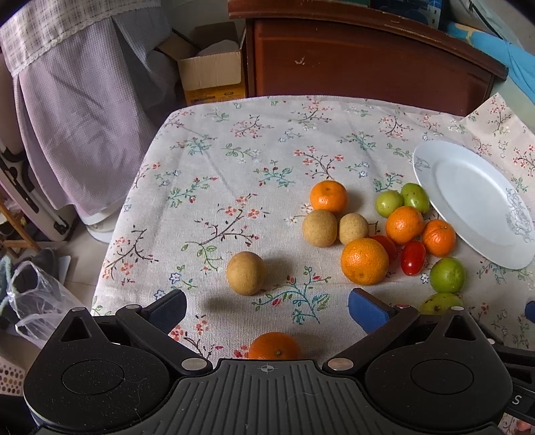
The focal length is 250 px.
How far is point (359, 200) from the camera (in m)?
0.221
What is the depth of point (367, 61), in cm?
28.4
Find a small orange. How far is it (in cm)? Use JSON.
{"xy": [439, 234], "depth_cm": 17.1}
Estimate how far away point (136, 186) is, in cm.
23.6
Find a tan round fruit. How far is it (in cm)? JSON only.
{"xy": [320, 225], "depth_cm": 17.8}
